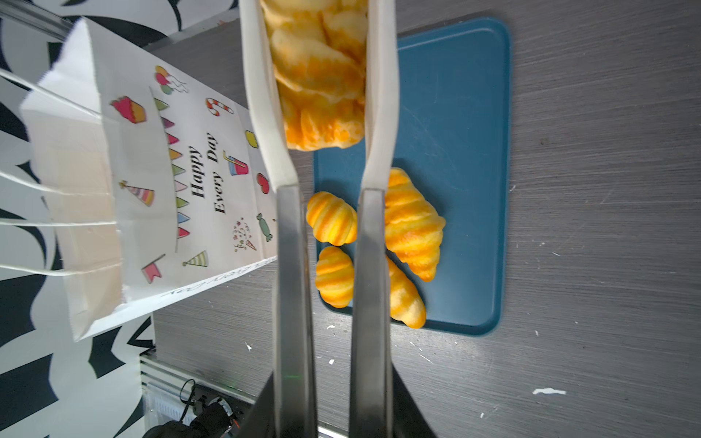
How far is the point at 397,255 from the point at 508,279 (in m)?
0.145

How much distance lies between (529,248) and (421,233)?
0.456 ft

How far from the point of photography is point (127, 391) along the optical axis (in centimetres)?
65.6

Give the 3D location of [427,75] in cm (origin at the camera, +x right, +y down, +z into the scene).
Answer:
(12.6, -18.6, 33.3)

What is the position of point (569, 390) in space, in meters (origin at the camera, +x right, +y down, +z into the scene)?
(0.295, 0.198, 0.306)

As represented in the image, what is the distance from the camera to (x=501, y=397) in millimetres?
337

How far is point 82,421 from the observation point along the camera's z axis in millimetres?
571

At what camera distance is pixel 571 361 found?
30.3 cm

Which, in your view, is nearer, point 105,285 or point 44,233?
point 105,285

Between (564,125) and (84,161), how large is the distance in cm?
54.2

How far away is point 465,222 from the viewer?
33.1 cm

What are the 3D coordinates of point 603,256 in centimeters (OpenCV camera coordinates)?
(31.1, 3.7, 28.3)

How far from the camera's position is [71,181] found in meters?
0.256

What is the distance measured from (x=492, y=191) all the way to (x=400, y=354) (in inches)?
10.38

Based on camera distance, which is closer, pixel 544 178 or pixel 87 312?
pixel 87 312

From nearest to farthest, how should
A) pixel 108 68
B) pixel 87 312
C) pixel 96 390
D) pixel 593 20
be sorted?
pixel 108 68 → pixel 87 312 → pixel 593 20 → pixel 96 390

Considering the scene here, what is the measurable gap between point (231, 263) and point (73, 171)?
0.184 meters

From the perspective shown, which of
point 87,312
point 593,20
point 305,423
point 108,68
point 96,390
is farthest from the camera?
point 96,390

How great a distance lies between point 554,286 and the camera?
304 millimetres

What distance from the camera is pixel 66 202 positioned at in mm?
253

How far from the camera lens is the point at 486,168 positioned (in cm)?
31.6

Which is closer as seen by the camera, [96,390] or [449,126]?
[449,126]

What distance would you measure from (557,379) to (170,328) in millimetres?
766
